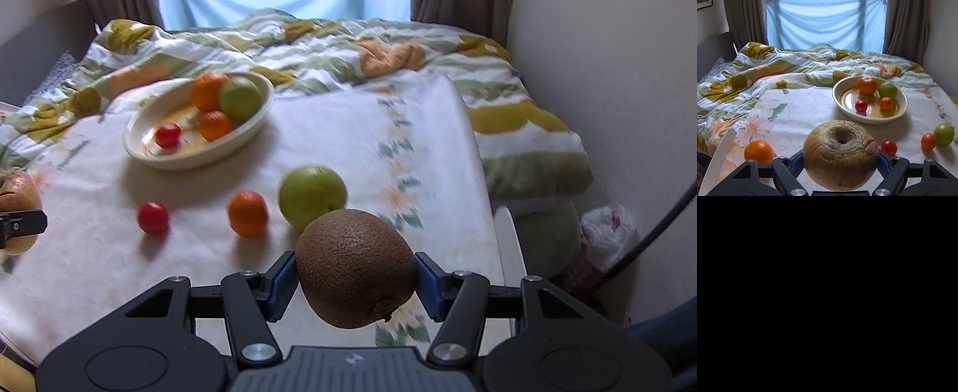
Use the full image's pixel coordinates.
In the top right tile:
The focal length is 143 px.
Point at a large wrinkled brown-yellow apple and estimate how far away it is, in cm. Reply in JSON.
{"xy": [840, 155], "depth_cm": 9.9}
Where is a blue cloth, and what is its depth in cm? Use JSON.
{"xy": [825, 21], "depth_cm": 123.4}
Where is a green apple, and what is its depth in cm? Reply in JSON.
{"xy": [943, 134], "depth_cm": 25.1}
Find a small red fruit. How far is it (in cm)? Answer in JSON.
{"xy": [861, 106], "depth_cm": 32.6}
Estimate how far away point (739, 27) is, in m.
0.980
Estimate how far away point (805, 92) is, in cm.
40.9
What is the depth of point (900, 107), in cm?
34.6
